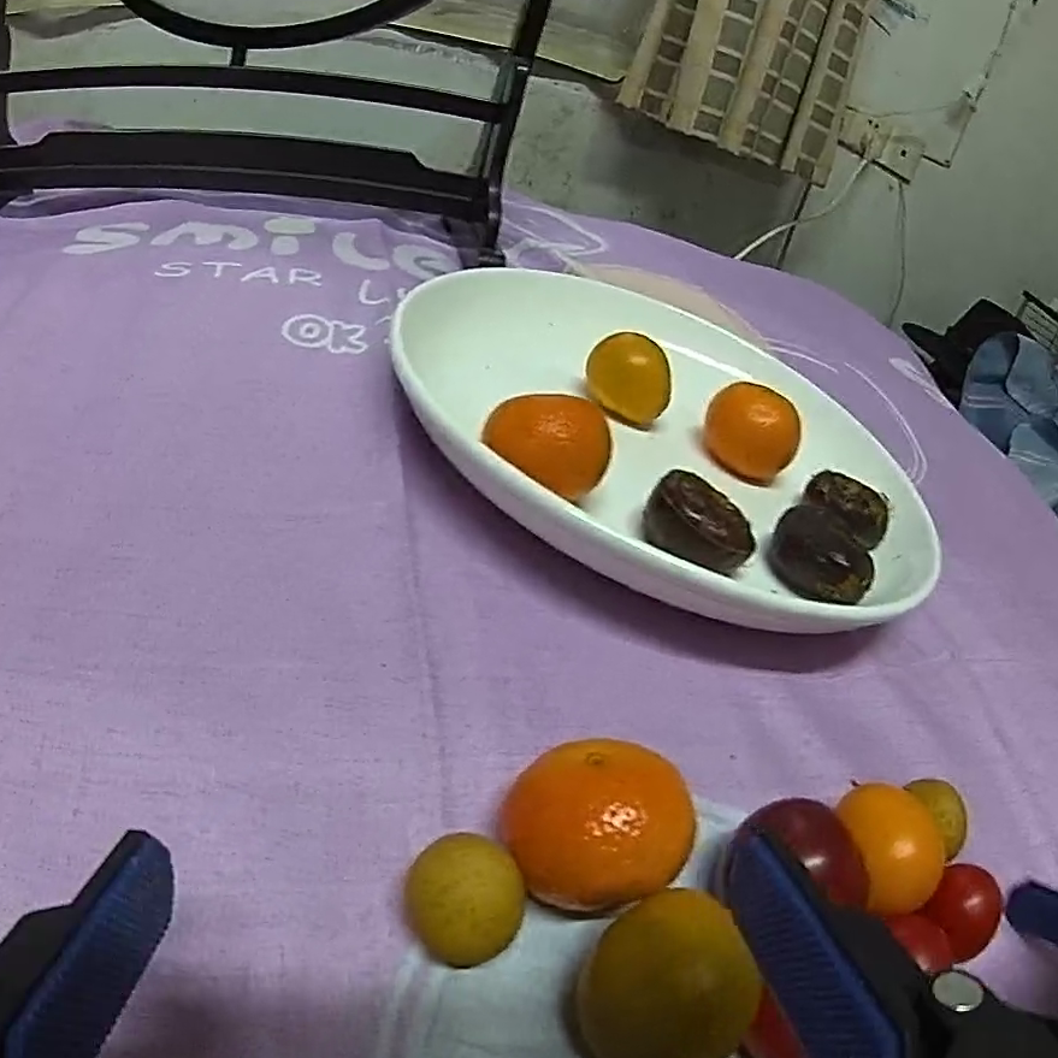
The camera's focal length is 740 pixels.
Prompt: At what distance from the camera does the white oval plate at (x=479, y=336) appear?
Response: 32 centimeters

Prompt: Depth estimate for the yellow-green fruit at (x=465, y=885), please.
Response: 14 centimeters

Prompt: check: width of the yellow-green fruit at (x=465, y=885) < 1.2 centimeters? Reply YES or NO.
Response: NO

